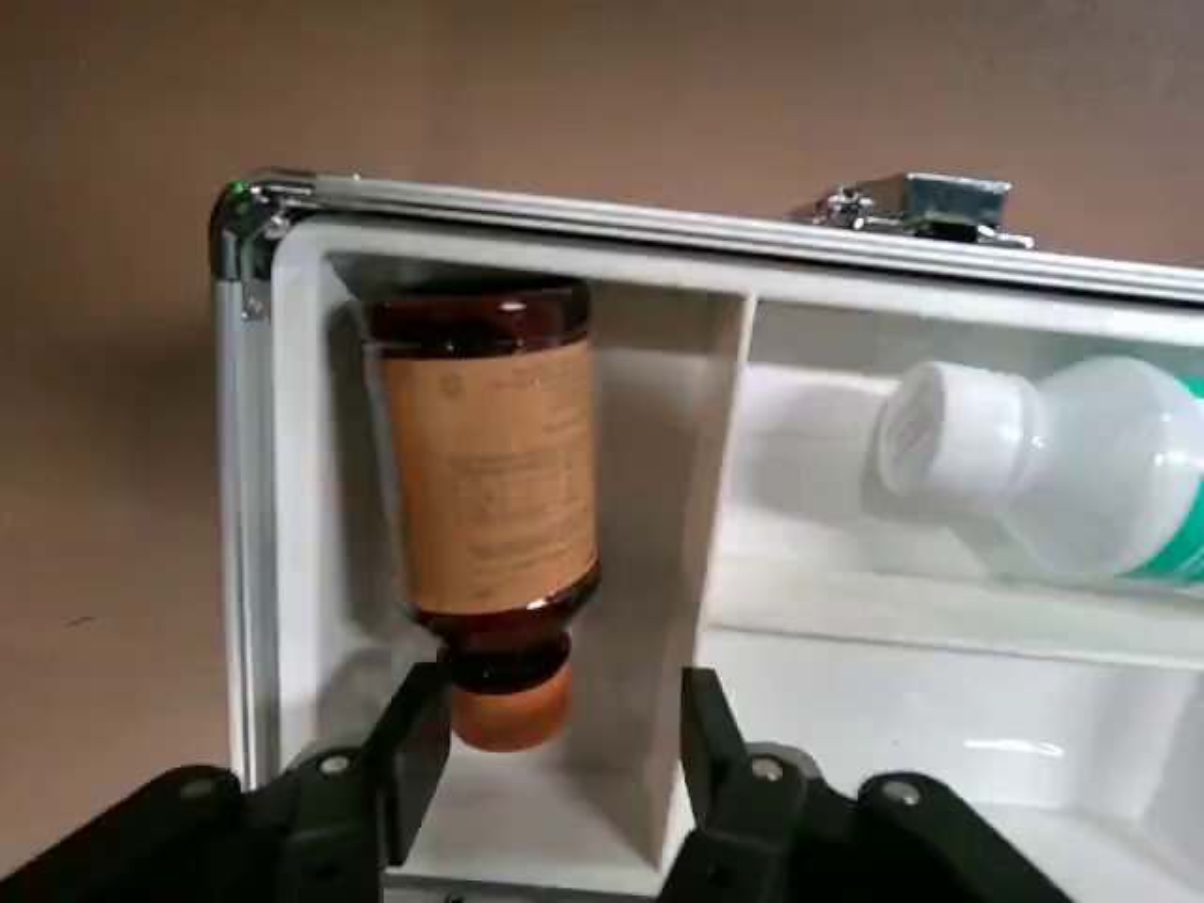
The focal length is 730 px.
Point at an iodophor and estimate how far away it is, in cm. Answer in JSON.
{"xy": [488, 480], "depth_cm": 12.5}
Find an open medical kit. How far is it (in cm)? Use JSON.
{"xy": [264, 473], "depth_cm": 13.6}
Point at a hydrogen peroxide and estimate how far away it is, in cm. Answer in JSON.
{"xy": [1054, 473], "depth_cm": 13.9}
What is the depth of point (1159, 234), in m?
0.237
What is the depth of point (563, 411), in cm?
12.9
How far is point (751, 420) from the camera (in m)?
0.172
